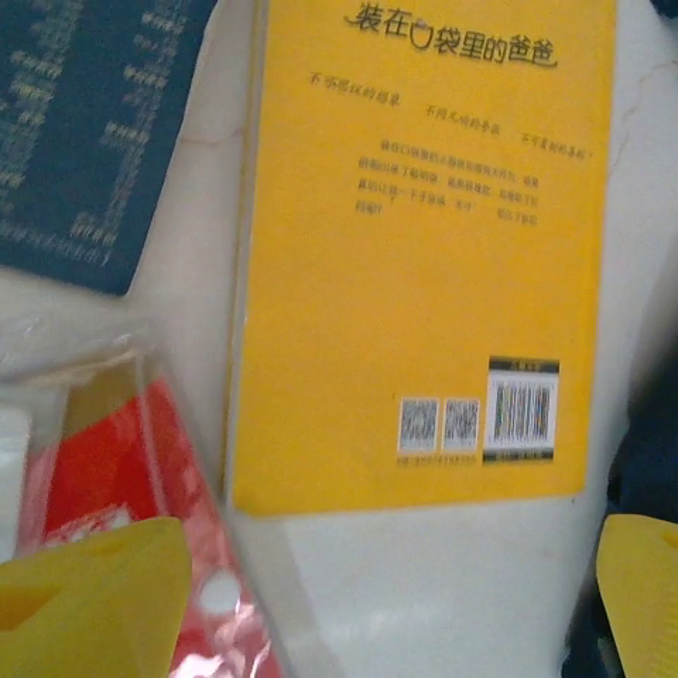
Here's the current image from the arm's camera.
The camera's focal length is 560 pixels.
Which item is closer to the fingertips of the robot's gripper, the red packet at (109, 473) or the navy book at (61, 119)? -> the red packet
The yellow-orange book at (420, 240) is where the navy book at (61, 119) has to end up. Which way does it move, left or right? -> right
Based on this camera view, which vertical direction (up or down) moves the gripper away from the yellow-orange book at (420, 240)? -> down
